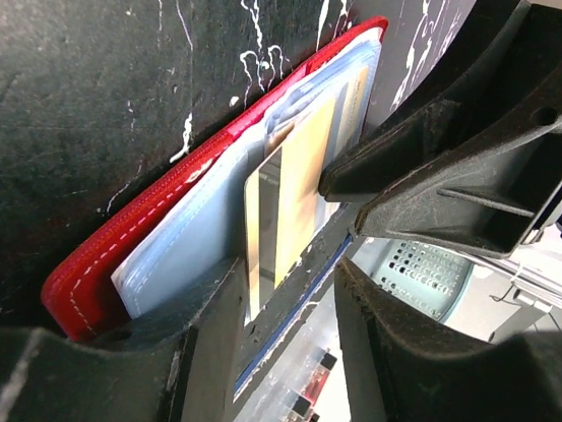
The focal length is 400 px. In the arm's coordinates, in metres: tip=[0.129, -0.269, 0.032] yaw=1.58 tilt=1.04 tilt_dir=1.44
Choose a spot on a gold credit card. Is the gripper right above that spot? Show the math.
Gold credit card: pixel (294, 197)
Going straight down, the gripper lands at: (265, 252)
Offset right in the image ≈ 0.021 m
Offset up in the image ≈ 0.011 m
Image right, in the arm's axes = (cos(yaw), sin(yaw)) = (cos(1.58), sin(1.58)) = (-0.009, 1.000)
Image up, in the arm's axes = (-sin(yaw), cos(yaw)) = (-1.000, -0.009)
Move = offset right * image right + offset up * image up = 0.021 * (-0.009, 1.000) + 0.011 * (-1.000, -0.009) = (-0.011, 0.021) m
Target = tip + move = (0.129, -0.269) + (-0.011, 0.021) = (0.118, -0.248) m
Distance to move = sqrt((-0.011)^2 + 0.021^2) = 0.024 m
Lined up (within 0.02 m)? 0.024 >= 0.02, so no
